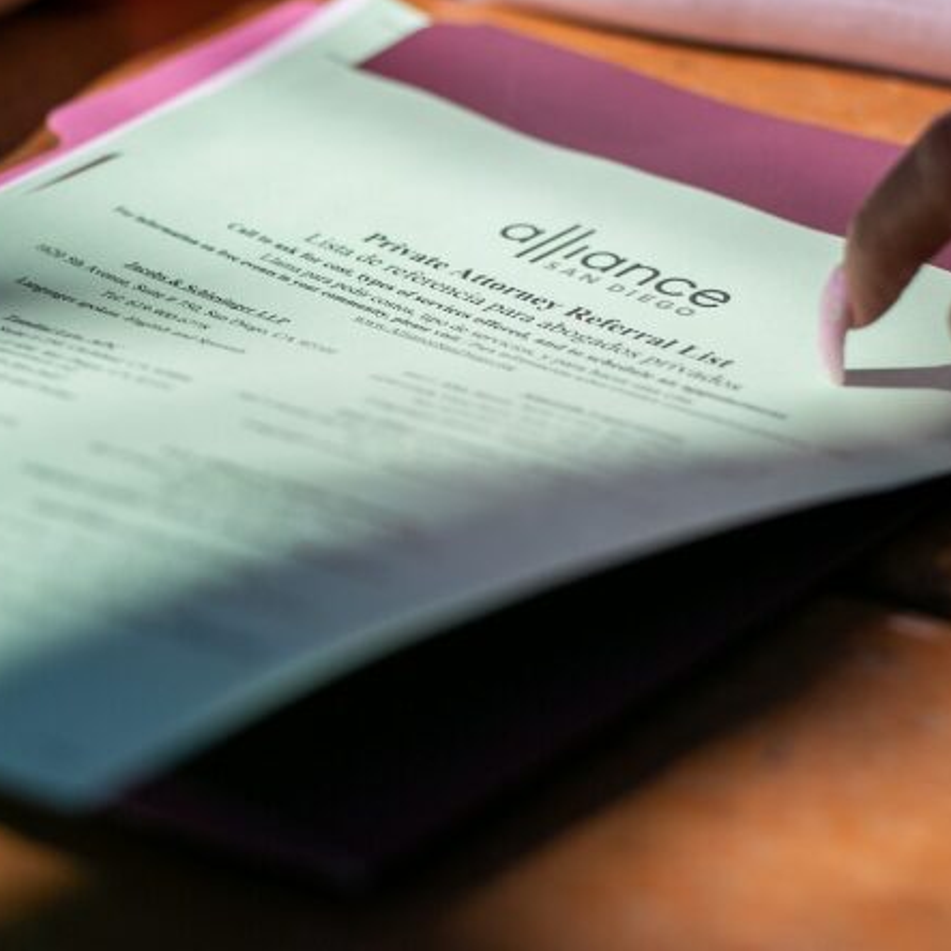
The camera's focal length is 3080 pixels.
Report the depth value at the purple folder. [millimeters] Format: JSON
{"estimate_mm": 654}
